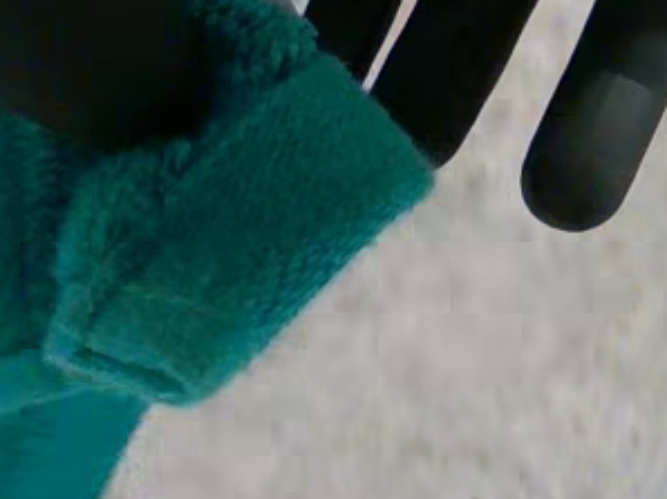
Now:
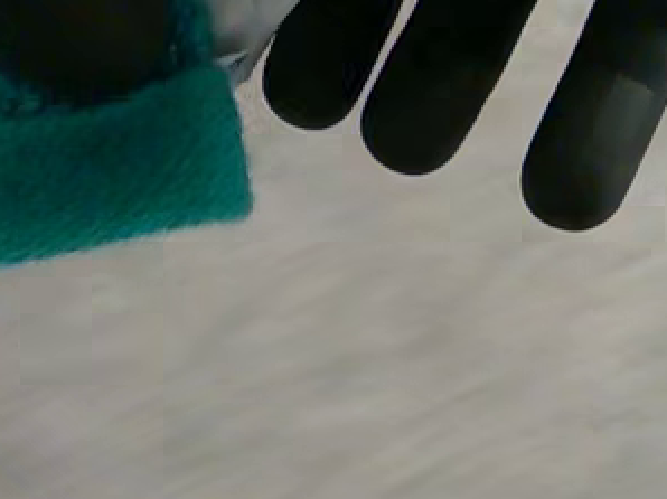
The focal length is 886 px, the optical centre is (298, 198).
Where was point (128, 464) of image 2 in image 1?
out of view
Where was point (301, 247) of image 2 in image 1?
[639, 427]
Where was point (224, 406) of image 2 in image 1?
out of view
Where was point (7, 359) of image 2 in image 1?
out of view
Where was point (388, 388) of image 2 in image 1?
out of view
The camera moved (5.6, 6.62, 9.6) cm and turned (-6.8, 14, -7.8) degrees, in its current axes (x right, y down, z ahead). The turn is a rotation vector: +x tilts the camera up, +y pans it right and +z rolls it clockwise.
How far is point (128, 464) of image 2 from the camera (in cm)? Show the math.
Same point in image 1: out of view, so can't triangulate
Depth ≈ 50.0 cm
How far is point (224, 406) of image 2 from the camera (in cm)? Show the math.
Same point in image 1: out of view, so can't triangulate
Depth ≈ 50.6 cm
